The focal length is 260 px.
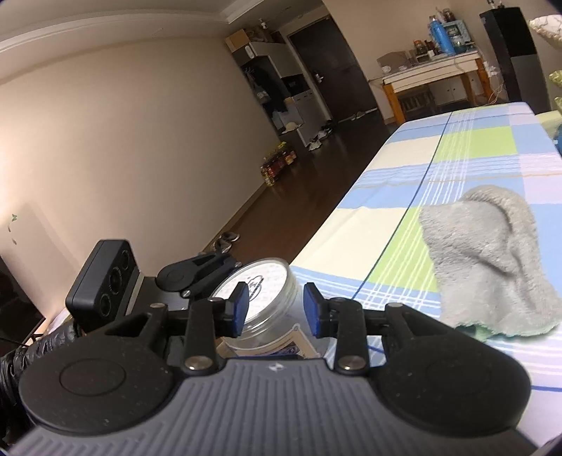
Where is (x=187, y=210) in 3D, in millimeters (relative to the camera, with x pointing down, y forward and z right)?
(-156, 2411, -855)

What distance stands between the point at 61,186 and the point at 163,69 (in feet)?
5.622

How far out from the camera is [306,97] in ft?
14.620

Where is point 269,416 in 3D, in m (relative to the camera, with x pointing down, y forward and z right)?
(0.038, 0.042, -0.001)

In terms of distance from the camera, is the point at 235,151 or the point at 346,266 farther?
the point at 235,151

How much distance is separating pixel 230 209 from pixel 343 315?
2852 millimetres

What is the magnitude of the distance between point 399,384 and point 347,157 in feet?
9.832

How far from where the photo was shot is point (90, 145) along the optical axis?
5.489ft

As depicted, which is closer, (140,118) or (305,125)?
(140,118)

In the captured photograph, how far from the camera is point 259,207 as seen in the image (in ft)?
9.375

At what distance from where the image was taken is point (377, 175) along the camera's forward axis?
48.7 cm

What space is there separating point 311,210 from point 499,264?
2.009 metres

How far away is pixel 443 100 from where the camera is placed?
8.147 ft

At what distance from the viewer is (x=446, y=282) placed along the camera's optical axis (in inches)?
6.94

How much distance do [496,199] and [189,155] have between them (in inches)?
105.95

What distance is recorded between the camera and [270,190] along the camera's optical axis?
126.86 inches

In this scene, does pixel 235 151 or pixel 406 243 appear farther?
pixel 235 151

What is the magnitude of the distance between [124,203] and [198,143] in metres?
1.098

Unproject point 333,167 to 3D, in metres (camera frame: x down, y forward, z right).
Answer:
(-0.651, 2.775, 0.619)

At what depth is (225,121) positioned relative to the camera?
3.027 metres

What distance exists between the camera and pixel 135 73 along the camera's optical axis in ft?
6.662

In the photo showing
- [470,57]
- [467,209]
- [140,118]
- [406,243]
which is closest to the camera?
[467,209]

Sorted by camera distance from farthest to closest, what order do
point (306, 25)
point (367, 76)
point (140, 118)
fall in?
point (306, 25), point (367, 76), point (140, 118)
